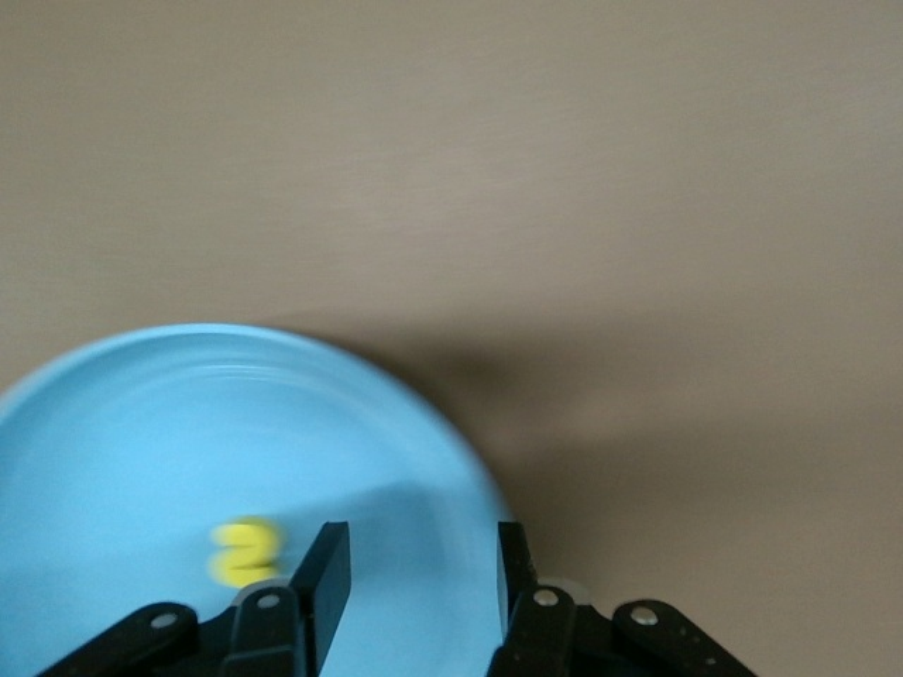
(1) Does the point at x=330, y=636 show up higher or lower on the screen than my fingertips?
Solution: Lower.
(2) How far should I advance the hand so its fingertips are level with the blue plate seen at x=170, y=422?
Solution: About 3.2 cm.
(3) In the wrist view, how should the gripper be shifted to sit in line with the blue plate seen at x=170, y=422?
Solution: 9.1 cm to the left / 3.2 cm up.
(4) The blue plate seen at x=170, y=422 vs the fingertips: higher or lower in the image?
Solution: Higher.
